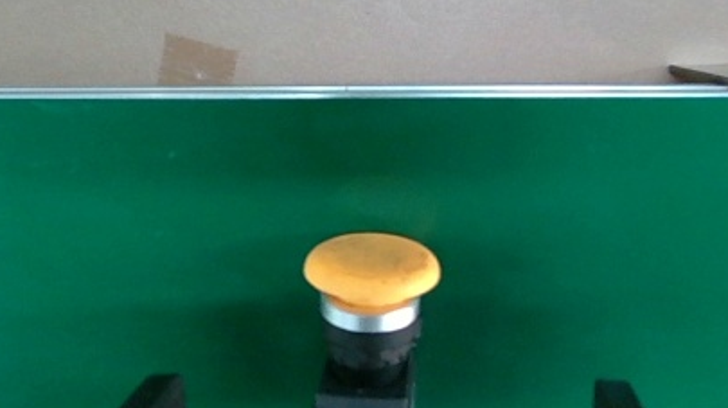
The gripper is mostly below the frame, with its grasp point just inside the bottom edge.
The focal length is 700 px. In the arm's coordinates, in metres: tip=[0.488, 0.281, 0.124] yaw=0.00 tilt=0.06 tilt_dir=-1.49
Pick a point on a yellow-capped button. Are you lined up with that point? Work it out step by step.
Yellow-capped button: at (371, 272)
Spot straight below the gripper: (400, 347)
Offset right in the image ≈ -0.008 m
Offset up in the image ≈ 0.019 m
Image right, in the arm's axes = (cos(yaw), sin(yaw)) = (cos(0.00), sin(0.00)) = (1.000, 0.000)
Image up, in the arm's axes = (-sin(yaw), cos(yaw)) = (0.000, 1.000)
Move = offset right · image right + offset up · image up = -0.008 · (1.000, 0.000) + 0.019 · (0.000, 1.000) = (-0.008, 0.019) m
Goal = tip + move = (0.488, 0.281) + (-0.008, 0.019) = (0.480, 0.300) m
Distance to move = √((-0.008)² + 0.019²) = 0.021 m
Lined up (within 0.02 m)? 0.021 ≥ 0.02, so no
